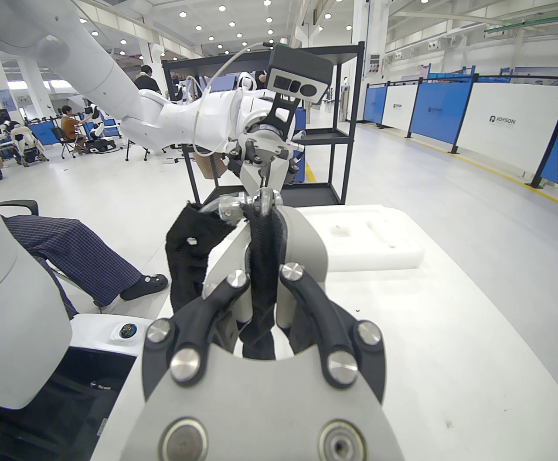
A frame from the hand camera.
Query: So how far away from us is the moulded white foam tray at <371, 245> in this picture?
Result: About 0.43 m.
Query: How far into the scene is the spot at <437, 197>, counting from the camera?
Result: Maybe 1.91 m.
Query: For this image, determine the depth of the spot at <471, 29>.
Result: The camera is 3.30 m from the spot at <471, 29>.
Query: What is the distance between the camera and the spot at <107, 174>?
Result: It's 2.63 m away.
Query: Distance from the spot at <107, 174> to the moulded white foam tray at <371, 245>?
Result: The distance is about 3.26 m.
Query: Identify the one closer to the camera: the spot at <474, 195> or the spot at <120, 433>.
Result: The spot at <120, 433> is nearer.
